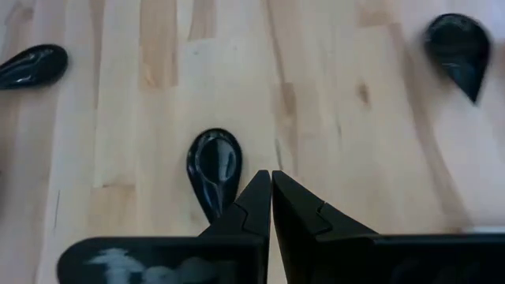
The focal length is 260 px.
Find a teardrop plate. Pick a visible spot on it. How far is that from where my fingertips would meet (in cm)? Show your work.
Where the fingertips would meet: at (276, 184), depth ≈ 10.9 cm
Teardrop plate: at (214, 165), depth ≈ 21.9 cm
Forward = object depth - fingertip depth = 21.9 - 10.9 = 11.0 cm
Right of the fingertips ≈ -4.2 cm
Down from the fingertips ≈ 0.2 cm
Total distance = √(forward² + right² + down²) = √(11.0² + (-4.2)² + 0.2²) = 11.8 cm
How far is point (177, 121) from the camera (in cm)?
24.6
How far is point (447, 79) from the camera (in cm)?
22.4
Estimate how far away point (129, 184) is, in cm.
23.5
